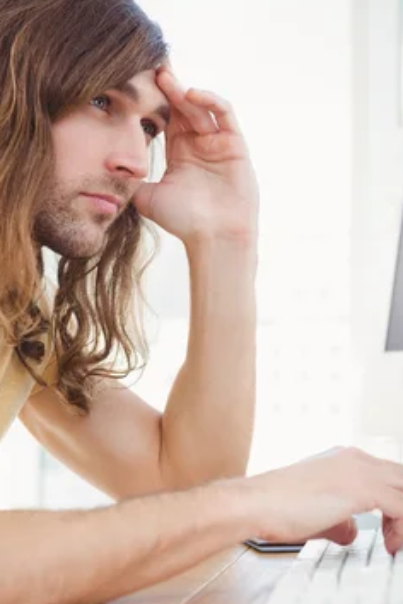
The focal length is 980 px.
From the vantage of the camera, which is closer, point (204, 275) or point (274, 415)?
point (204, 275)

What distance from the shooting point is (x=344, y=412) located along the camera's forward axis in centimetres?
259

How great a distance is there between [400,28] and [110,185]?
127 cm

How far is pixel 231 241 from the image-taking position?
5.10ft

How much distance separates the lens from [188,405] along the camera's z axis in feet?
4.82

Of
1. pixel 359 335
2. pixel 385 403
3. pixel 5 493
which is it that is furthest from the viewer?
pixel 5 493

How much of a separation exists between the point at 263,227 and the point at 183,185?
3.41 ft

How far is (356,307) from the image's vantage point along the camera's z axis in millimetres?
2460

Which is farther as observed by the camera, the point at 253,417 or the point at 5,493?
the point at 5,493

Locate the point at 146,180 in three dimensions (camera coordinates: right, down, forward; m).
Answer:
(-0.09, -0.21, 1.70)

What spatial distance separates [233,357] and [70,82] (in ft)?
1.53

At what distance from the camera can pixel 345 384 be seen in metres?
2.58

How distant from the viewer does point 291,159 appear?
2.63 metres

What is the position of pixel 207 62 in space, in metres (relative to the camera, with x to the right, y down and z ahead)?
(0.02, -0.67, 2.80)

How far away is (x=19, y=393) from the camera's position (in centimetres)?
147

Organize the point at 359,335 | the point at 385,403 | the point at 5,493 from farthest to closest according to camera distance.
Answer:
1. the point at 5,493
2. the point at 359,335
3. the point at 385,403

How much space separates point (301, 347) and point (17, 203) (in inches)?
54.1

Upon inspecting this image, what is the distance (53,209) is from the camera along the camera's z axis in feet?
4.83

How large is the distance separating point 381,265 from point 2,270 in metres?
0.59

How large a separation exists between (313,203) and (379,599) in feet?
6.38

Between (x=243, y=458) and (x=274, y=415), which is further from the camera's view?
(x=274, y=415)

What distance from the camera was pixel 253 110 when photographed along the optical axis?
106 inches

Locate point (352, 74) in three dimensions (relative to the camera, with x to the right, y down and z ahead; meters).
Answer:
(0.38, -0.57, 2.52)
